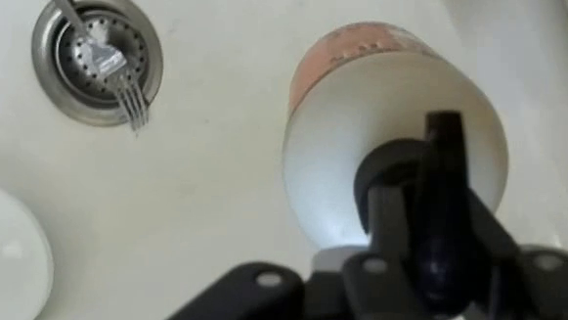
Can you measure the point at (x=487, y=187) to the drain located at (x=75, y=71)? Round it.
Answer:
47 centimetres.
The drain located at (x=75, y=71): how much farther than the point at (x=487, y=187)? Round it.
Answer:
40 centimetres.
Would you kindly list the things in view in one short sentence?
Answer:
There is a fork on a metal drain, a pale container with an orange label, part of a round white object, and a black gripper over a pale sink.
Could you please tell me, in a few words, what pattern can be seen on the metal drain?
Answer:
Small round holes
Camera distance of the point at (x=21, y=228)? Round it.
Answer:
59 centimetres.
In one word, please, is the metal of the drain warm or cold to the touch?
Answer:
I'm sorry, I can't tell that from the photo.
